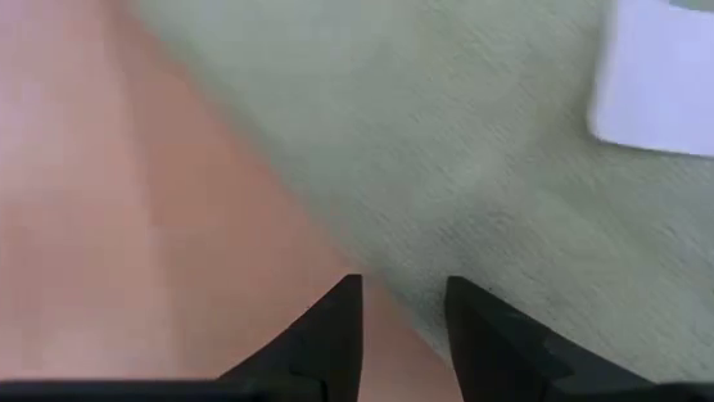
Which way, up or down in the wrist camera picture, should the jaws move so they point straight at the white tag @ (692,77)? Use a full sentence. In the wrist camera frame, the gripper points at the white tag @ (692,77) by going up.
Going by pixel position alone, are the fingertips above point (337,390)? Yes.
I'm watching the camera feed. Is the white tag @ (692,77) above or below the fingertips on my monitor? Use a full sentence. The white tag @ (692,77) appears above the fingertips in the image.
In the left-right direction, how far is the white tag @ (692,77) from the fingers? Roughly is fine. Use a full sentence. Compared with the fingertips, the white tag @ (692,77) sits off to the side by 73 millimetres right.
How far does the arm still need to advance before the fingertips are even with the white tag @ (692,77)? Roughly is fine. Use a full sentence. Along the tool axis, the white tag @ (692,77) sits beyond the tool tip by 18 millimetres.
